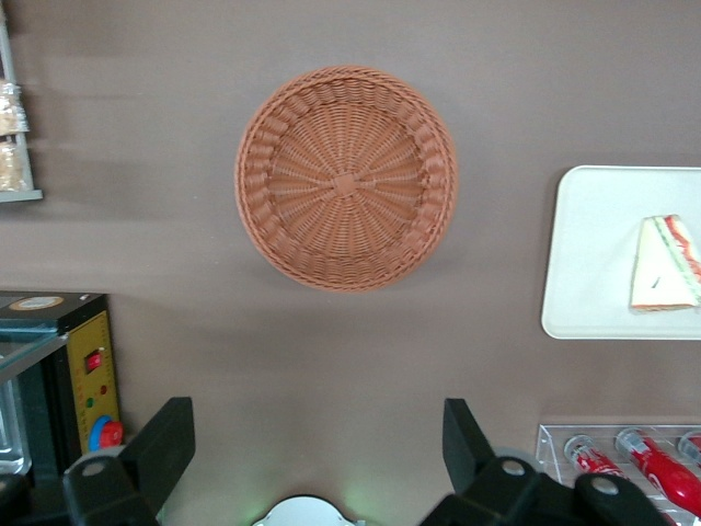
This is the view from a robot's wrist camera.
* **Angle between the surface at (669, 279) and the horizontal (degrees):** 78 deg
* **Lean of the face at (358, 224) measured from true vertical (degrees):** 89 deg
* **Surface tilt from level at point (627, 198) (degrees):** 0 deg
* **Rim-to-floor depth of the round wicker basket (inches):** 2 inches
